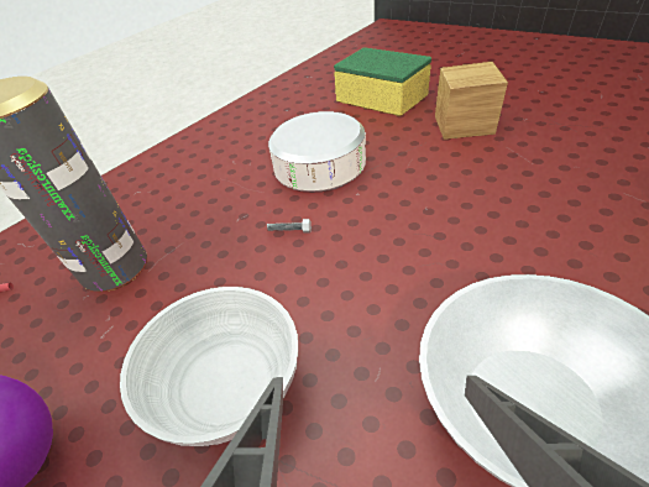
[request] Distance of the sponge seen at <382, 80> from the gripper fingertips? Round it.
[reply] 37 cm.
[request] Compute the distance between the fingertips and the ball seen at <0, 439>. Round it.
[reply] 17 cm.
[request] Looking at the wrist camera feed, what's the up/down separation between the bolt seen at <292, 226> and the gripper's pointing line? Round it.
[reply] Up by 3 cm.
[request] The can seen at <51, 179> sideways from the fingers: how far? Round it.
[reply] Left by 17 cm.
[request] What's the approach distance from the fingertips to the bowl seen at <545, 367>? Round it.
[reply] 7 cm.
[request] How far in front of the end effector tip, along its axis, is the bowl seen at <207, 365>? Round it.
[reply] 10 cm.
